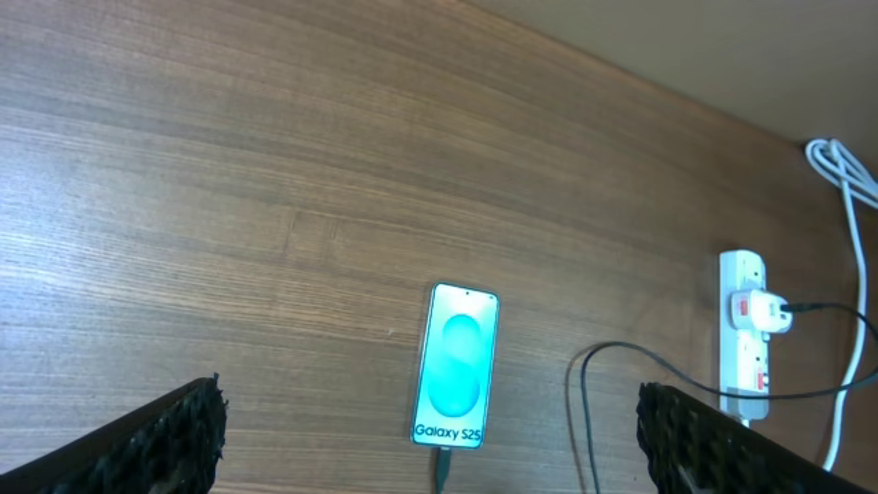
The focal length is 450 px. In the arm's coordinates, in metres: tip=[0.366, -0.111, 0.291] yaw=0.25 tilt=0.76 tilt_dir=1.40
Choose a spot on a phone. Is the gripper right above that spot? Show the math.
Phone: at (456, 364)
Spot straight below the gripper: (306, 360)
Gap right in the picture: about 0.135 m
Gap up in the picture: about -0.002 m
Picture right, in the arm's axes = (cos(yaw), sin(yaw)) = (cos(0.25), sin(0.25)) = (0.969, 0.247)
Picture up, in the arm's axes = (-sin(yaw), cos(yaw)) = (-0.247, 0.969)
Move = gap right * picture right + gap up * picture up = 0.135 * (0.969, 0.247) + (-0.002) * (-0.247, 0.969) = (0.131, 0.031) m
Target = tip + move = (0.366, -0.111) + (0.131, 0.031) = (0.497, -0.080) m
Distance to move = sqrt(0.131^2 + 0.031^2) = 0.135 m
Lined up (within 0.02 m)? 0.135 >= 0.02, so no
